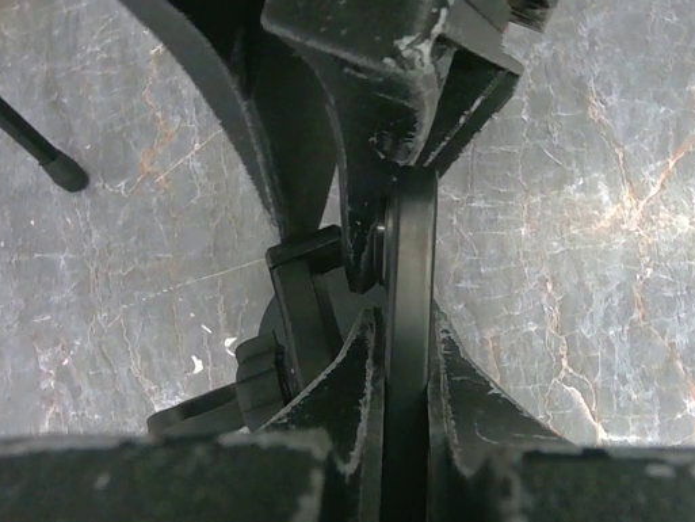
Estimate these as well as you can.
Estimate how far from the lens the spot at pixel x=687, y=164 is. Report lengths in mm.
306 mm.

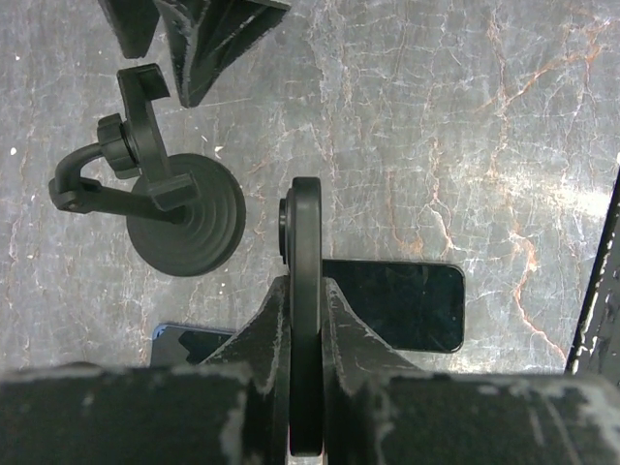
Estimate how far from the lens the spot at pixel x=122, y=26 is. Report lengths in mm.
217 mm.

